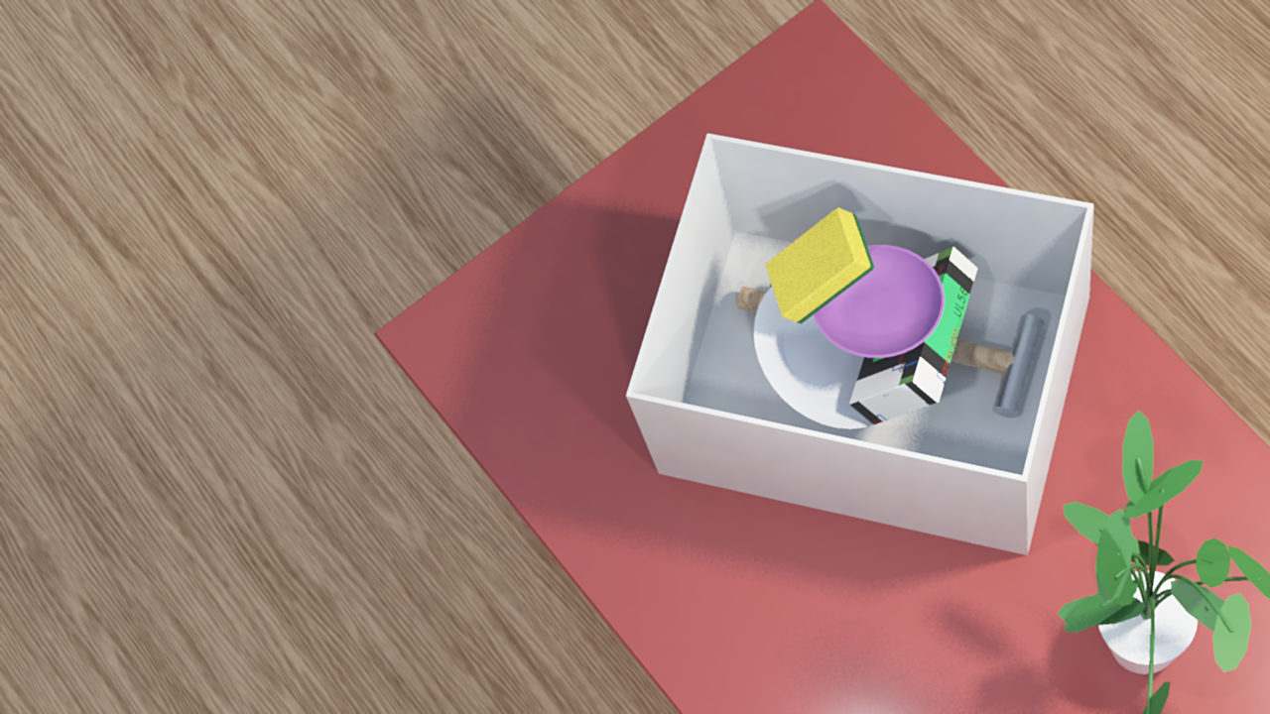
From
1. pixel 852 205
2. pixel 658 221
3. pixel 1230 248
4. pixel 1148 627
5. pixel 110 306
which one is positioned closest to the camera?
pixel 1148 627

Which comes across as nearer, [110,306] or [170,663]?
[170,663]

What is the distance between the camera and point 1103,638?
7.513 ft

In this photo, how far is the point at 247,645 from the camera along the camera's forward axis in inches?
130.47

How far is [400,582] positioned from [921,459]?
1.243 metres

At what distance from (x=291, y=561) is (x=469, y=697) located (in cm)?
34.0

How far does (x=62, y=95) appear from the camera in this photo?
12.252 feet

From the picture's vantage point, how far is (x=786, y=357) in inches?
96.88

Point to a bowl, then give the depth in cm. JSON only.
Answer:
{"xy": [885, 306], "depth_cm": 242.9}

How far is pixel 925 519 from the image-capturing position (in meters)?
2.410

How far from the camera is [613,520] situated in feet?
8.236

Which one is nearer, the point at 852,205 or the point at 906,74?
the point at 852,205

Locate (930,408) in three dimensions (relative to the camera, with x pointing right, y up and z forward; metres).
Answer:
(0.314, -0.054, 2.501)

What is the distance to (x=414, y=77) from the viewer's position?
143.48 inches

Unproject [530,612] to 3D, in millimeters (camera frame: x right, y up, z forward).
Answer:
(-145, -355, 3267)

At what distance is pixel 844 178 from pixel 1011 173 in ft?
3.465

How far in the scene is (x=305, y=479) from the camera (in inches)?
133.93

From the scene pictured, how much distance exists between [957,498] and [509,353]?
0.558 metres
